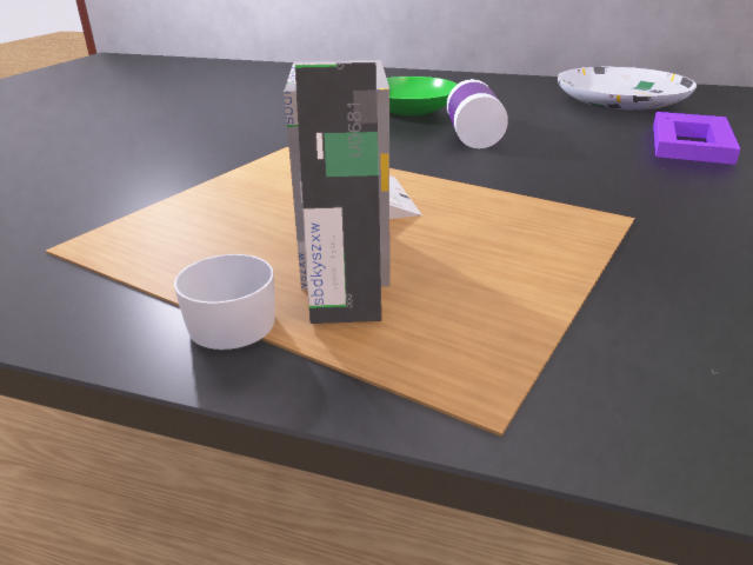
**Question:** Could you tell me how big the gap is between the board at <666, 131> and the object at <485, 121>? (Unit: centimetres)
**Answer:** ~15.9 cm

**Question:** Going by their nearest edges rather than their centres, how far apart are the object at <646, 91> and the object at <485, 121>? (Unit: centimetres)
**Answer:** ~14.9 cm

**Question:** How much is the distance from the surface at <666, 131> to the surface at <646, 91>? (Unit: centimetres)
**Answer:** ~25.2 cm

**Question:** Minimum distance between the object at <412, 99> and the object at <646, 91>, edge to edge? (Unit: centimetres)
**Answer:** ~15.1 cm

